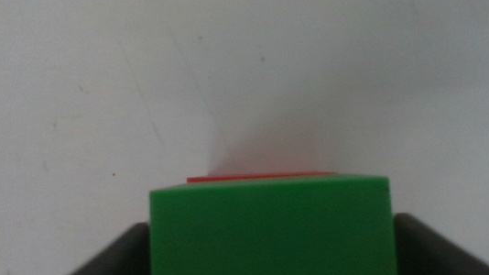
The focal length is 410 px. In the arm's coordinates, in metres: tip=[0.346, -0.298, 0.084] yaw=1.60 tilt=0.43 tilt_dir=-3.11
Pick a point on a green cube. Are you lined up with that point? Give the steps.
Green cube: at (271, 242)
Spot straight below the gripper: (276, 243)
Error right in the picture ≈ -0.002 m
Error up in the picture ≈ 0.007 m
Picture right, in the arm's axes = (cos(yaw), sin(yaw)) = (cos(1.60), sin(1.60)) = (-0.029, 1.000)
Picture up, in the arm's axes = (-sin(yaw), cos(yaw)) = (-1.000, -0.029)
Move = error right * picture right + error up * picture up = -0.002 * (-0.029, 1.000) + 0.007 * (-1.000, -0.029) = (-0.007, -0.002) m
New position = tip + move = (0.346, -0.298) + (-0.007, -0.002) = (0.339, -0.300) m
Distance to move = sqrt((-0.007)^2 + (-0.002)^2) = 0.007 m
Lined up (within 0.02 m)? 0.007 < 0.02, so yes
